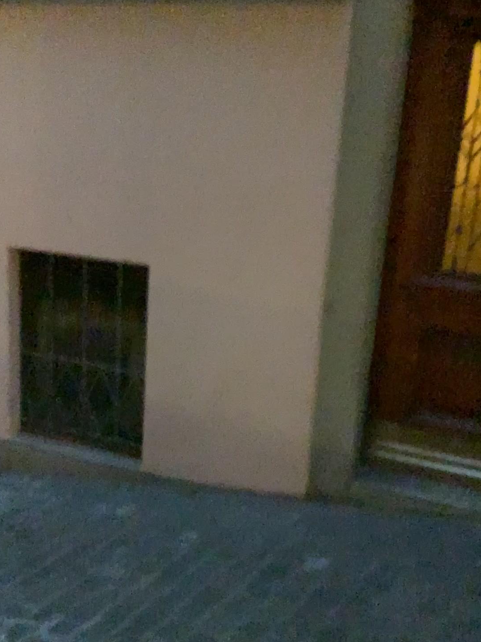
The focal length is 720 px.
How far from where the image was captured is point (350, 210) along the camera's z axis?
8.97 ft

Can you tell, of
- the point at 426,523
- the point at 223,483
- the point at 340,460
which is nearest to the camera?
the point at 426,523

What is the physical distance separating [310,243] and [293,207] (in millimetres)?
160

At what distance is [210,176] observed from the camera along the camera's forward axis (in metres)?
2.94

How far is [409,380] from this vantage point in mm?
2982

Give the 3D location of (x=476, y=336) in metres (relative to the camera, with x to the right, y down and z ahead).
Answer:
(0.95, 0.06, 2.87)

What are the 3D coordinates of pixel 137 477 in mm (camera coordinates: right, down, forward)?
(-477, 718, 3300)

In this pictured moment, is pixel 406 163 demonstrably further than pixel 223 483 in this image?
No

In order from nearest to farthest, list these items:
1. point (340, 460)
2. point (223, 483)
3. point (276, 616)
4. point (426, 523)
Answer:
point (276, 616)
point (426, 523)
point (340, 460)
point (223, 483)

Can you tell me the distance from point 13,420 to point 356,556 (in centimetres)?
195

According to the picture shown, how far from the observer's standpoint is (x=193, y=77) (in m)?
2.90

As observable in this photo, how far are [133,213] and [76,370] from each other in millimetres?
917

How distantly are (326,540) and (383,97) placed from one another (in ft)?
5.42

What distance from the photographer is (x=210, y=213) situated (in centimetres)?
297

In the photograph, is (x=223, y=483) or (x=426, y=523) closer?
(x=426, y=523)

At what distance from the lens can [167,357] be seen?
317cm

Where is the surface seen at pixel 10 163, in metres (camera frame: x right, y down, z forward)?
(-1.05, -0.72, 3.31)

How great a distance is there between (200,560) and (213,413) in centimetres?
76

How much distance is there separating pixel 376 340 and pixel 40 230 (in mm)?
1606

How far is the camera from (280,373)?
298cm

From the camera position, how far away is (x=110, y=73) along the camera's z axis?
303 cm

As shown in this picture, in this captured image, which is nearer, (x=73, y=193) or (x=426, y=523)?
(x=426, y=523)

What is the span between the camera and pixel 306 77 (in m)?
2.73
